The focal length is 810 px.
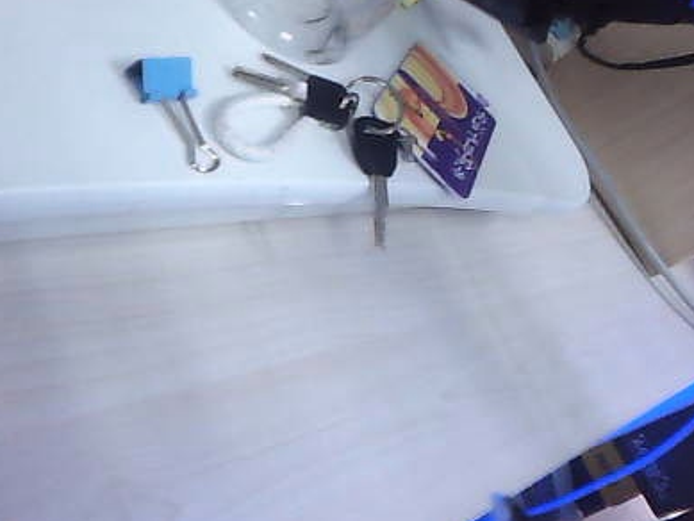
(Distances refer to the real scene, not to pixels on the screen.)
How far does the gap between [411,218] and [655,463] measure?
1135mm

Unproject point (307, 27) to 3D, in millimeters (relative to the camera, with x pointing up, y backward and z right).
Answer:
(108, -368, -18)

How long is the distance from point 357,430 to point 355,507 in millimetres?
35

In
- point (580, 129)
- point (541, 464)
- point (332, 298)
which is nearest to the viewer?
point (332, 298)

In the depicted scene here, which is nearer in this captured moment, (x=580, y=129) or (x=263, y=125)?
(x=263, y=125)

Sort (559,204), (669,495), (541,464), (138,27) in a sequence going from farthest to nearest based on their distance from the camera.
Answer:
(669,495) → (559,204) → (541,464) → (138,27)

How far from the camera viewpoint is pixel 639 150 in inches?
26.67

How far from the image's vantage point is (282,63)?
1.201 feet

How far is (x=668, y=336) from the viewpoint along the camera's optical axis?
0.649 metres

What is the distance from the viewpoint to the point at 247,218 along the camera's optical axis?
382 millimetres

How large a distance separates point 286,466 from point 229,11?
20.3cm

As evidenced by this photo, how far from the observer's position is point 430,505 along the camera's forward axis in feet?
1.253

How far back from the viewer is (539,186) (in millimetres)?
494

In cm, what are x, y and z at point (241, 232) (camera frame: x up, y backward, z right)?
(1.3, -38.8, -5.1)

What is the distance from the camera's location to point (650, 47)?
26.04 inches

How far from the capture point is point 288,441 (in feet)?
1.130

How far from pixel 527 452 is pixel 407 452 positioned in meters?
0.093

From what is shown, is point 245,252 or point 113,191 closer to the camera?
point 113,191

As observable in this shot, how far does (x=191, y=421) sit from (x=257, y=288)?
8.0 cm

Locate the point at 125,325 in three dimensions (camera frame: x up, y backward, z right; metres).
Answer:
(-0.026, -0.319, -0.087)

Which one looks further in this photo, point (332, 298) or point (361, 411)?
point (332, 298)

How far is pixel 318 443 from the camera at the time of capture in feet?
1.166

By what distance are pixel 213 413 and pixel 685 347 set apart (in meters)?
0.463
